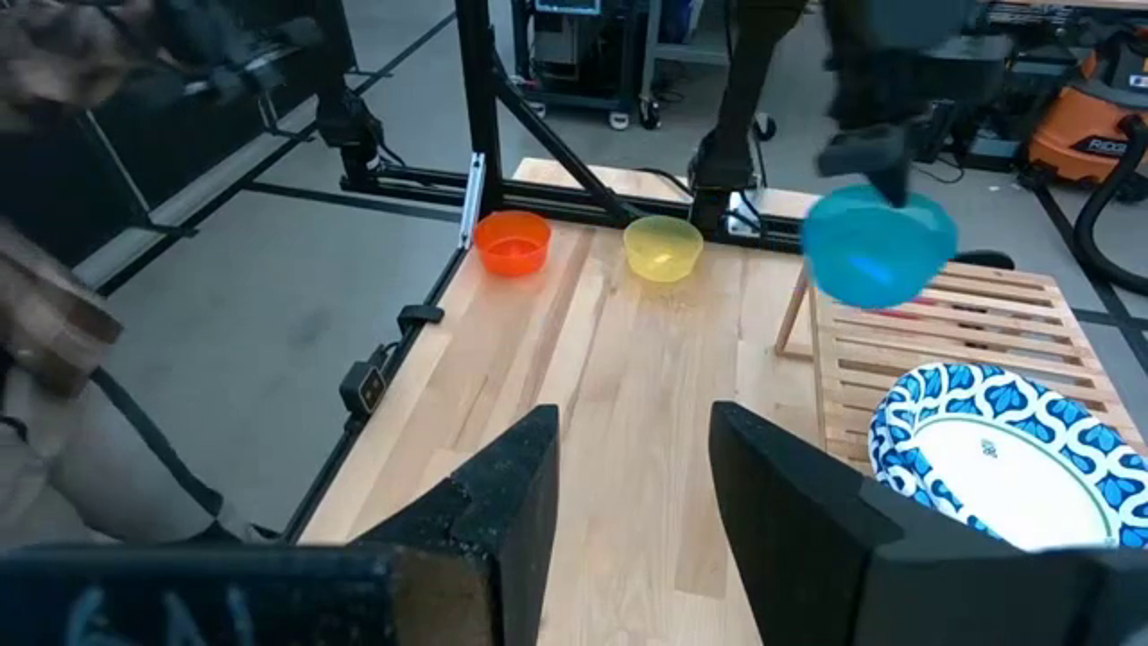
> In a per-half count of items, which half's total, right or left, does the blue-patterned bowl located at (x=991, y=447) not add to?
left
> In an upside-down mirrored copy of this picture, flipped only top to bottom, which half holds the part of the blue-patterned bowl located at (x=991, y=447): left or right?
right
